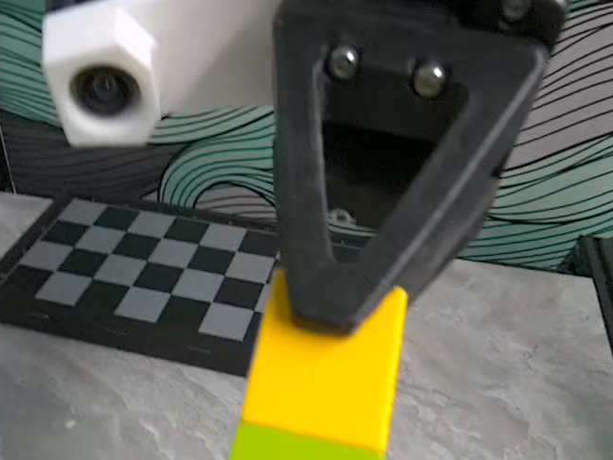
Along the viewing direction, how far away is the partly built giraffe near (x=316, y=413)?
Around 13.9 cm.
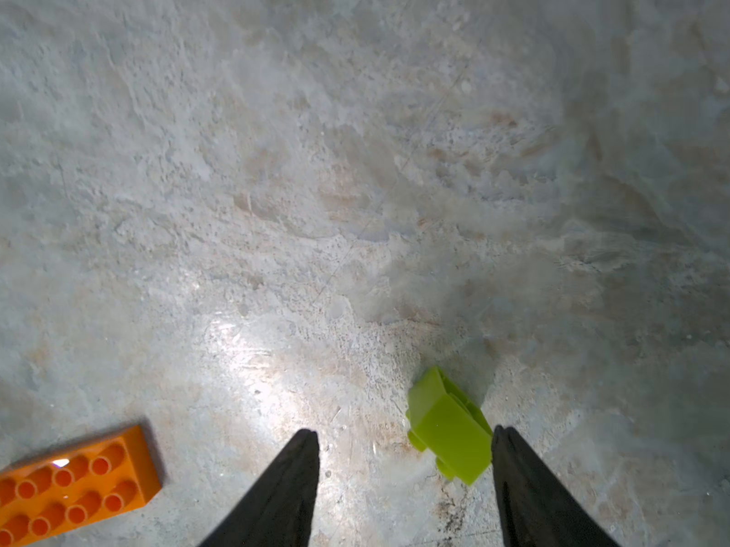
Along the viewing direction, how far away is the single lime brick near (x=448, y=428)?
Around 11.7 cm.
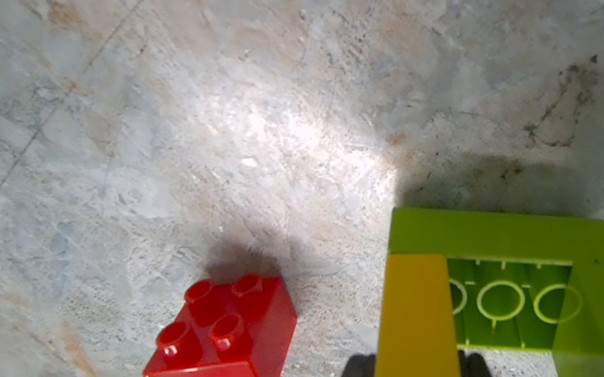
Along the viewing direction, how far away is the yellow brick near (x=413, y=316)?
Around 8.9 cm.
